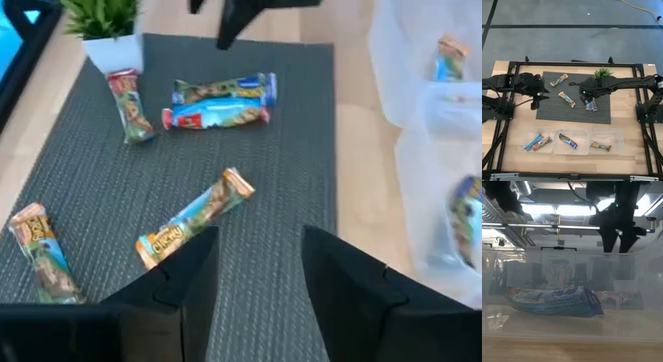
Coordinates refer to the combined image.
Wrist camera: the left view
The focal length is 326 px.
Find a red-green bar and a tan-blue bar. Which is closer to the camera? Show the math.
Red-green bar: pixel (132, 104), depth ≈ 39.9 cm
Tan-blue bar: pixel (193, 217), depth ≈ 33.1 cm
Depths: 33.1 < 39.9
Closer to the camera: tan-blue bar
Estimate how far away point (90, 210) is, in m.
0.358
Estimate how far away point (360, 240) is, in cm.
33.5
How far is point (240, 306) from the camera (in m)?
0.307
